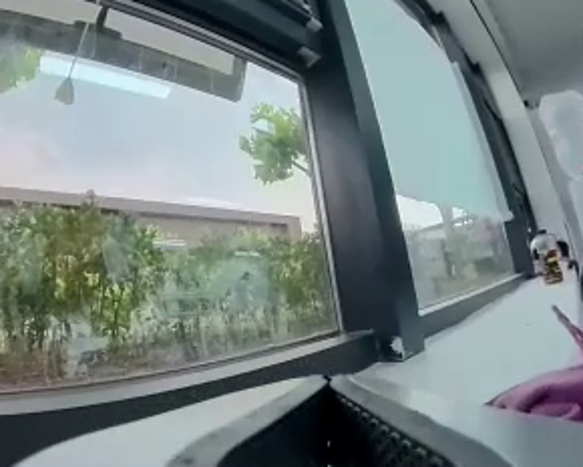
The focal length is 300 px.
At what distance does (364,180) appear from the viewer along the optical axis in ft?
1.638

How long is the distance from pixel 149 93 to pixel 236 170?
0.181 meters

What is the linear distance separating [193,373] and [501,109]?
124.29 inches

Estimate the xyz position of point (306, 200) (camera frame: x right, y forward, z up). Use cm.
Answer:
(2.8, 57.6, 6.4)

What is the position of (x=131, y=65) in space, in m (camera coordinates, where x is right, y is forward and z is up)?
(-0.251, 0.411, 0.256)

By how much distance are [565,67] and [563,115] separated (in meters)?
2.760

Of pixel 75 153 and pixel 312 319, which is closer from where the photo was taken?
pixel 75 153

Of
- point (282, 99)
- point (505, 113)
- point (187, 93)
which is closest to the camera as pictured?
point (187, 93)

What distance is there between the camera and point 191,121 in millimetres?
462

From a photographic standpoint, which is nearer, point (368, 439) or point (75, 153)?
point (368, 439)

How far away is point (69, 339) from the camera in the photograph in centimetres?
29.6

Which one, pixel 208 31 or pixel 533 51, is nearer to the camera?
pixel 208 31

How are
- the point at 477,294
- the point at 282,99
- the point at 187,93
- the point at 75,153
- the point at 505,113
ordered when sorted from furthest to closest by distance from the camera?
1. the point at 505,113
2. the point at 477,294
3. the point at 282,99
4. the point at 187,93
5. the point at 75,153

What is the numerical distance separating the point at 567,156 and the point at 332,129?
1425 mm

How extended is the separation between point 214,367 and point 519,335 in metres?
0.501

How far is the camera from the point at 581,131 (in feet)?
3.437

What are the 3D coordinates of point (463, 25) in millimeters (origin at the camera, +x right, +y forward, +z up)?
(1403, 2002, 1766)

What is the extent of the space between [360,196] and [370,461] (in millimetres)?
460

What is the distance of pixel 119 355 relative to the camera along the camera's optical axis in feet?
1.058

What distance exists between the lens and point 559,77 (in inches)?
101.64

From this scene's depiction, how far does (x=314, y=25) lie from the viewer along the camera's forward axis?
22.57 inches

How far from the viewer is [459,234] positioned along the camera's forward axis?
1007 millimetres

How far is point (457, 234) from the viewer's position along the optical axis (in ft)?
3.278
